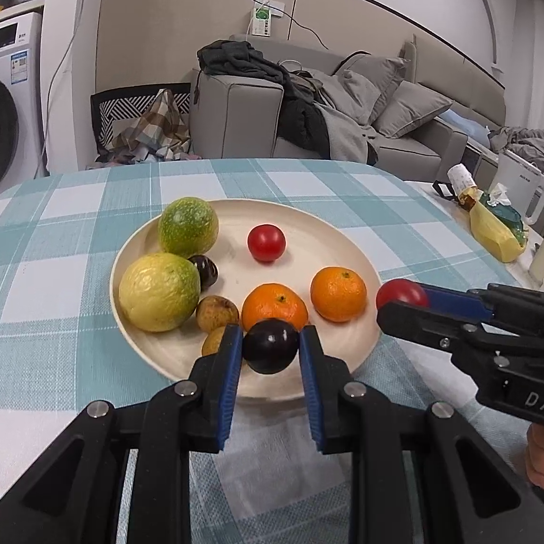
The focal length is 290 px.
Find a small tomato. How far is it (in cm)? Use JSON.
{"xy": [265, 243], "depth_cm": 22.5}
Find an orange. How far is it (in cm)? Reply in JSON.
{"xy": [275, 305], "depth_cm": 16.4}
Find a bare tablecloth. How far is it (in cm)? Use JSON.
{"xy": [41, 340], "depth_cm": 14.6}
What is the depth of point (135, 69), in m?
1.029
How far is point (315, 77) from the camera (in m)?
1.059
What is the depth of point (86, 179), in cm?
32.3
